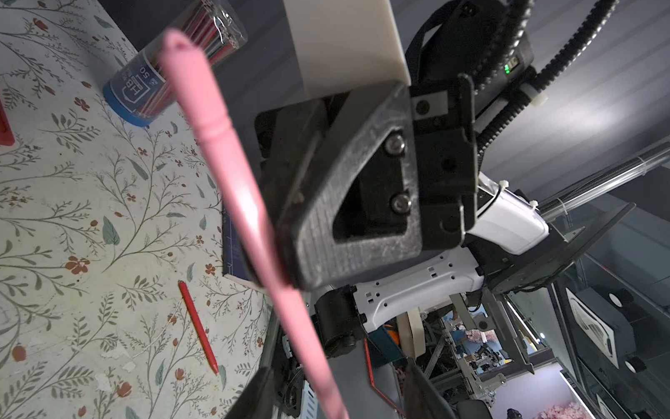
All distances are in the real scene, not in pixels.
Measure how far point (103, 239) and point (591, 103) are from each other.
35.4 inches
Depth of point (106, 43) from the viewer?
17.7 inches
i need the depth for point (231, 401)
13.0 inches
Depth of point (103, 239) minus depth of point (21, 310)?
3.2 inches
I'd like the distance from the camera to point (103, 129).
14.3 inches
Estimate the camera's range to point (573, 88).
23.8 inches
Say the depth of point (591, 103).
24.3 inches
